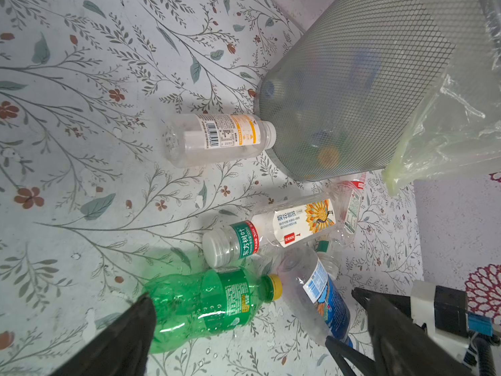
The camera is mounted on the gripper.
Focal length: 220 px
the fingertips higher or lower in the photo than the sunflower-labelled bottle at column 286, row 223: Lower.
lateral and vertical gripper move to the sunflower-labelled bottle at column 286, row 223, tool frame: Right: 31mm and down: 90mm.
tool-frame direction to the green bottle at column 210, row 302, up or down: Down.
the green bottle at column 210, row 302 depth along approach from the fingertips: 87mm.
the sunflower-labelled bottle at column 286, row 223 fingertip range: 201mm.
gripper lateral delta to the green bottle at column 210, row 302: Left: 51mm.
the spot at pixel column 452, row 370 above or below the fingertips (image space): Below.
